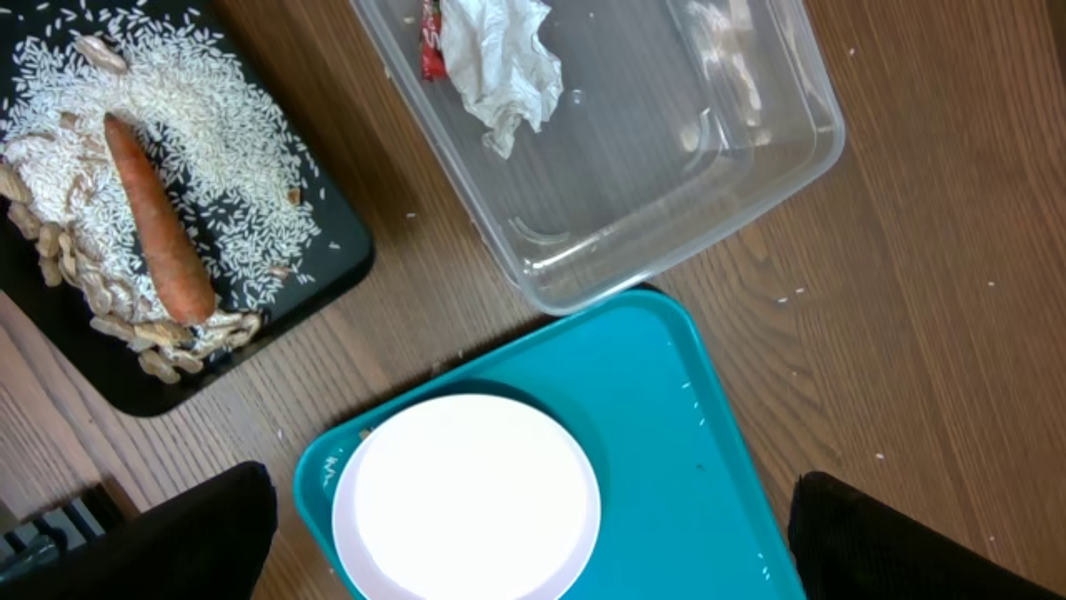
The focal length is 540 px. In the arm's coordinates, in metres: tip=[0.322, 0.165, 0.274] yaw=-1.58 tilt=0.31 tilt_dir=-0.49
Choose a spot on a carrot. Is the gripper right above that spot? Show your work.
Carrot: at (175, 267)
Where the gripper would land: (473, 279)
Error right in the image: about -0.173 m
Error up in the image: about 0.012 m
Image right, in the arm's axes = (cos(yaw), sin(yaw)) = (cos(-1.58), sin(-1.58)) = (-0.009, -1.000)
Image up, in the arm's axes = (-sin(yaw), cos(yaw)) = (1.000, -0.009)
Move = error right * image right + error up * image up = -0.173 * (-0.009, -1.000) + 0.012 * (1.000, -0.009) = (0.014, 0.173) m
Target = tip + move = (0.322, 0.165) + (0.014, 0.173) = (0.336, 0.338) m
Distance to move = sqrt(0.014^2 + 0.173^2) = 0.174 m
Lined up (within 0.02 m)? 0.174 >= 0.02, so no
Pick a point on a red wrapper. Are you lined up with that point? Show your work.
Red wrapper: at (435, 72)
Where the gripper would land: (473, 279)
Error right in the image: about -0.022 m
Error up in the image: about 0.127 m
Image right, in the arm's axes = (cos(yaw), sin(yaw)) = (cos(-1.58), sin(-1.58)) = (-0.009, -1.000)
Image up, in the arm's axes = (-sin(yaw), cos(yaw)) = (1.000, -0.009)
Move = error right * image right + error up * image up = -0.022 * (-0.009, -1.000) + 0.127 * (1.000, -0.009) = (0.127, 0.021) m
Target = tip + move = (0.322, 0.165) + (0.127, 0.021) = (0.449, 0.186) m
Distance to move = sqrt(0.127^2 + 0.021^2) = 0.129 m
Lined up (within 0.02 m)? 0.129 >= 0.02, so no
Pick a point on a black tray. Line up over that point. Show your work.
Black tray: at (102, 357)
Where the gripper would land: (473, 279)
Error right in the image: about -0.231 m
Error up in the image: about -0.045 m
Image right, in the arm's axes = (cos(yaw), sin(yaw)) = (cos(-1.58), sin(-1.58)) = (-0.009, -1.000)
Image up, in the arm's axes = (-sin(yaw), cos(yaw)) = (1.000, -0.009)
Move = error right * image right + error up * image up = -0.231 * (-0.009, -1.000) + (-0.045) * (1.000, -0.009) = (-0.043, 0.231) m
Target = tip + move = (0.322, 0.165) + (-0.043, 0.231) = (0.279, 0.396) m
Distance to move = sqrt((-0.043)^2 + 0.231^2) = 0.235 m
Lined up already (within 0.02 m)? 0.235 >= 0.02, so no
